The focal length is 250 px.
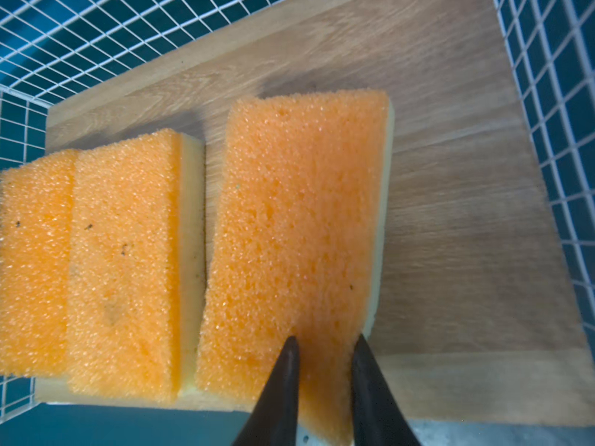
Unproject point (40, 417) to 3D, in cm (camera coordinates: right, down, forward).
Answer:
(-17.8, 12.6, 19.9)

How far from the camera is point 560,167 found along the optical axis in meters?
0.085

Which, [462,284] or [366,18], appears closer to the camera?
[462,284]

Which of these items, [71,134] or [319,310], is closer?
[319,310]

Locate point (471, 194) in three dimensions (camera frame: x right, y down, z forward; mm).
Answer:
(73, -11, 98)

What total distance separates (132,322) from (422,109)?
16.3 centimetres

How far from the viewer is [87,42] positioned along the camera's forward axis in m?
0.173

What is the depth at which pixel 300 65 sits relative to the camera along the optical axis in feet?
0.433

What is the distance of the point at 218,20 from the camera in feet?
0.513

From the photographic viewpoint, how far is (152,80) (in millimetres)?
178

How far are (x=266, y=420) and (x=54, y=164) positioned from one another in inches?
7.20

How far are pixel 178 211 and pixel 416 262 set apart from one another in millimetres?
115

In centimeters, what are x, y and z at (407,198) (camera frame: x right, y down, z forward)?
(5.0, -1.1, 10.8)

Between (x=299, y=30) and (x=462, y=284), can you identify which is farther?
(x=299, y=30)

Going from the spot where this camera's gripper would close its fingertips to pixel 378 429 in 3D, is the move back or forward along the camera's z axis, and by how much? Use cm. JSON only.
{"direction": "back", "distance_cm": 3.8}

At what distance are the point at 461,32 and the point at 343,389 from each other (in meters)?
0.145

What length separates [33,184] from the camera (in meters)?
0.163

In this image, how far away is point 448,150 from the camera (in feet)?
0.334

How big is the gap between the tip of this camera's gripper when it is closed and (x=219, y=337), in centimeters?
4.0

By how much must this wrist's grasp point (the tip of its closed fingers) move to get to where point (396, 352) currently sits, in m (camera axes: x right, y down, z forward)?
(0.034, 0.006, 0.010)

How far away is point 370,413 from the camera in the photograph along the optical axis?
2.51 inches

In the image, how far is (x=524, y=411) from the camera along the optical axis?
9.0cm

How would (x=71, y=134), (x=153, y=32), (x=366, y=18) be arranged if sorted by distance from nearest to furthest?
(x=366, y=18), (x=153, y=32), (x=71, y=134)

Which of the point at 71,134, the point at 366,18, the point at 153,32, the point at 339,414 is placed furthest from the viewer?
the point at 71,134

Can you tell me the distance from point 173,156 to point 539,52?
0.544 feet

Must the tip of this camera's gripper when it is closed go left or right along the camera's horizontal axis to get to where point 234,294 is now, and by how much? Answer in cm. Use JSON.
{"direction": "left", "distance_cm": 3.4}

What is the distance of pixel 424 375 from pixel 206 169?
0.146m
